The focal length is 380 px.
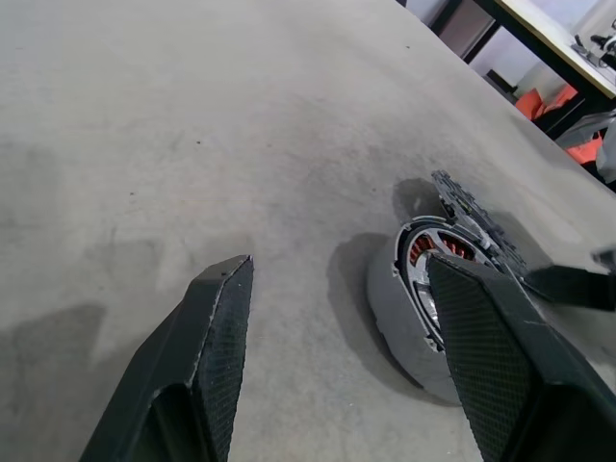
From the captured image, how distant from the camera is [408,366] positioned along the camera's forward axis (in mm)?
144

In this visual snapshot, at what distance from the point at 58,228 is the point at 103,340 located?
4.2 centimetres

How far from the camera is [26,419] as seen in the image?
0.295 feet

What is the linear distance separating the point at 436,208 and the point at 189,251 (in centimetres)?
17.0

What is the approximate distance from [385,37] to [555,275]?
1.110 feet

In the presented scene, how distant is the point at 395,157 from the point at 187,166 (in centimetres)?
15.2

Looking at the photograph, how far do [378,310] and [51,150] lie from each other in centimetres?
14.0

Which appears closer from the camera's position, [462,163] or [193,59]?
[193,59]

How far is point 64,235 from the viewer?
0.398ft

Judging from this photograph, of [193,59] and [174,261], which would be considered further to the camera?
[193,59]

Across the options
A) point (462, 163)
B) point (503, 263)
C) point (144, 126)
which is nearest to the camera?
point (144, 126)

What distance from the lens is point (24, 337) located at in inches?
3.93

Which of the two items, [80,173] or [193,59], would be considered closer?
[80,173]

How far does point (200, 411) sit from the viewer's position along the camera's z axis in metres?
0.06

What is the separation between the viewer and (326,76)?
293 millimetres

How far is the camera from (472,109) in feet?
1.41

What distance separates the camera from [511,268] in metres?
0.22

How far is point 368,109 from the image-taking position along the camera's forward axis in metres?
0.29

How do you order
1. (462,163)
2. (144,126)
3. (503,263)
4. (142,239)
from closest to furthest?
1. (142,239)
2. (144,126)
3. (503,263)
4. (462,163)

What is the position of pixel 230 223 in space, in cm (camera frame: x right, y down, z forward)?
(-3.3, -0.4, 15.7)

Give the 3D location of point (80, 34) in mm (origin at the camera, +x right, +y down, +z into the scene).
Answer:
(-116, -102, 187)

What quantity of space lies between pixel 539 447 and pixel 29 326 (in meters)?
0.12

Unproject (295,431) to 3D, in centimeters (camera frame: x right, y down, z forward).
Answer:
(-0.4, 6.2, 11.8)
